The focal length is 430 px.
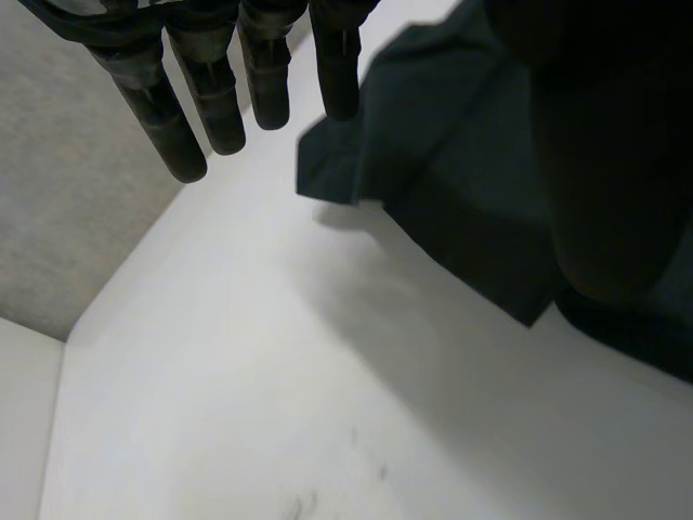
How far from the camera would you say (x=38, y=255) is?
2.013 ft

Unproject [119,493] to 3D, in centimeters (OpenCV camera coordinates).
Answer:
(-16.3, 16.5, 30.1)

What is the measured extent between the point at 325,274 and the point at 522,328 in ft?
0.46

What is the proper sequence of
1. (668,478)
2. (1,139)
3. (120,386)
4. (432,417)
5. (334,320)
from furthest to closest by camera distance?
(1,139) > (120,386) > (334,320) > (432,417) > (668,478)

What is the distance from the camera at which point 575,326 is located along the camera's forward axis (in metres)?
0.16

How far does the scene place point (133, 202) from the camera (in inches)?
25.42

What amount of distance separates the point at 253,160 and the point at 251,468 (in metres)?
0.37

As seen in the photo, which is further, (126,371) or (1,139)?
(1,139)

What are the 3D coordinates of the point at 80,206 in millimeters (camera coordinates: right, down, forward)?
(-389, -83, 614)

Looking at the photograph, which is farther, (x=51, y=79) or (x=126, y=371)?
(x=51, y=79)

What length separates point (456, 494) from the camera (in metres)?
0.16

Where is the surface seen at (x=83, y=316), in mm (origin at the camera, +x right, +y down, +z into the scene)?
(-410, 83, 656)

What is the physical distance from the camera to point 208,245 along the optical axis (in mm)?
456

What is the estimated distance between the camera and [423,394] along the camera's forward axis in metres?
0.19

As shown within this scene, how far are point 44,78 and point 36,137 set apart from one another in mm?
76

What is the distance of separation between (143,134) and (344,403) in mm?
565

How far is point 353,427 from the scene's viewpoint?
202 millimetres

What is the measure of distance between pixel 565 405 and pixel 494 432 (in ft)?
0.09

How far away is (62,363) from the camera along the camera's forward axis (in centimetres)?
59.5

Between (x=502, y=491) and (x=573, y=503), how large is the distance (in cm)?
2.3

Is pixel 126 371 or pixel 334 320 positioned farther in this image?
pixel 126 371

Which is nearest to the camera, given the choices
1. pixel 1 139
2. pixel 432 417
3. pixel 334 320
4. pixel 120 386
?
pixel 432 417

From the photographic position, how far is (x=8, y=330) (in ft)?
1.95
